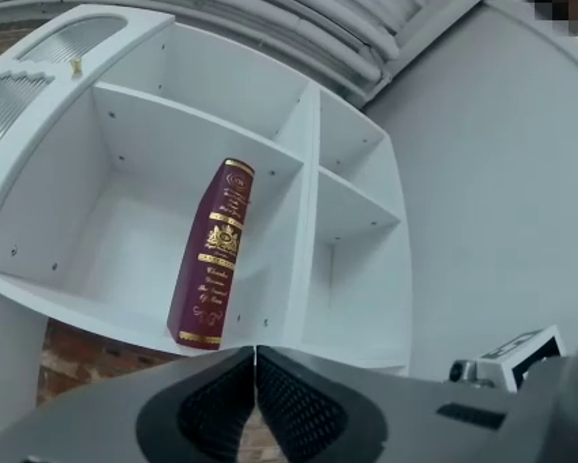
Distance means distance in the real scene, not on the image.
The spot at x=220, y=106 and the spot at x=156, y=211 are 15 inches apart.
Of the spot at x=441, y=236 and the spot at x=377, y=99, the one with the larger depth is the spot at x=377, y=99.
The distance from the spot at x=390, y=311 to the spot at x=441, y=236 is 18 inches.
